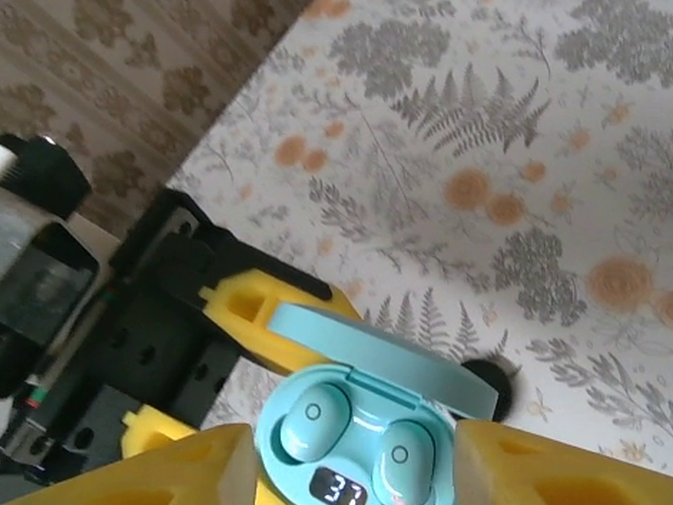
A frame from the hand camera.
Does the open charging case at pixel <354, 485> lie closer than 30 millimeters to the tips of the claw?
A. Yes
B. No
B

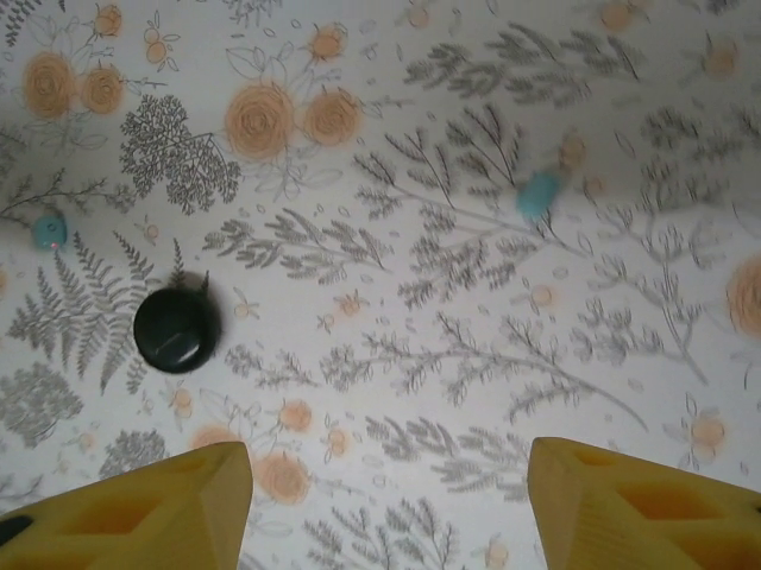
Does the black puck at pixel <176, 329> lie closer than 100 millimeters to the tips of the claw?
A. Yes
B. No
B

